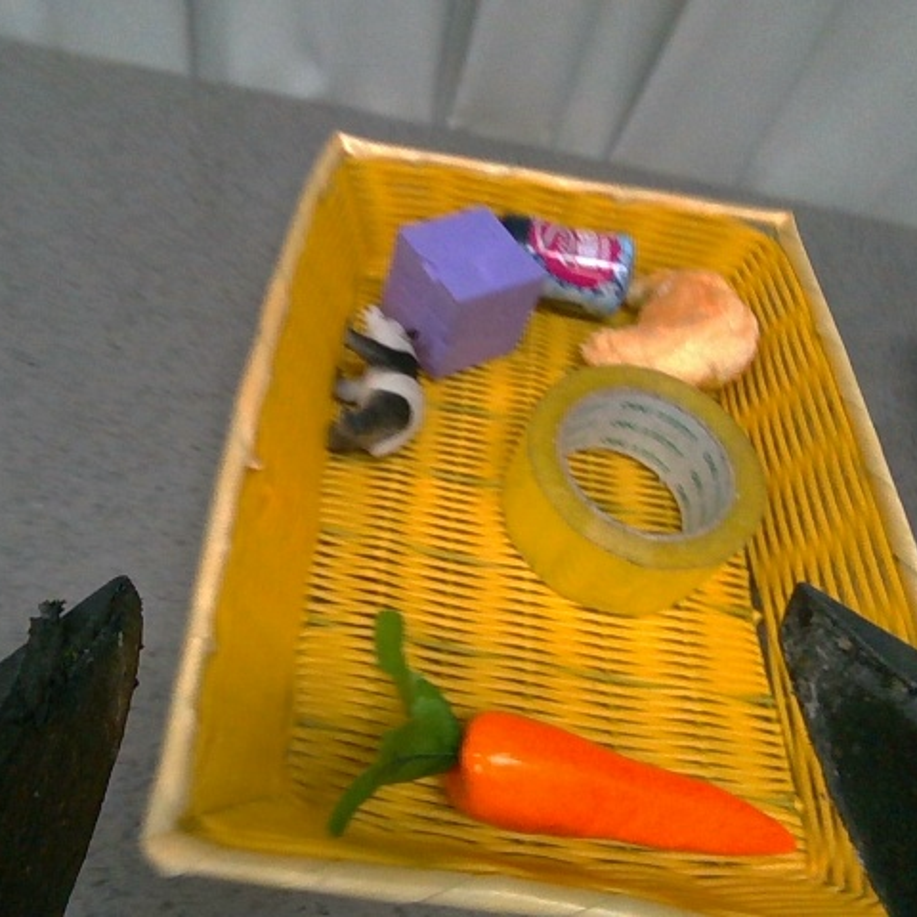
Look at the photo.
[INFO] the basket near <321, 539> range from camera: 35.1 cm
[INFO] the tape near <610, 564> - width: 11.8 cm
